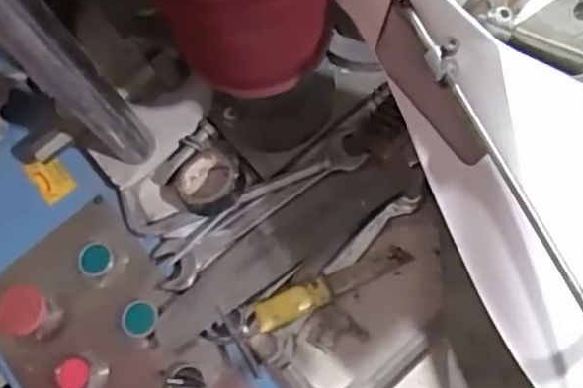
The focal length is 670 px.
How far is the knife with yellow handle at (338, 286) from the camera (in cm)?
55.2
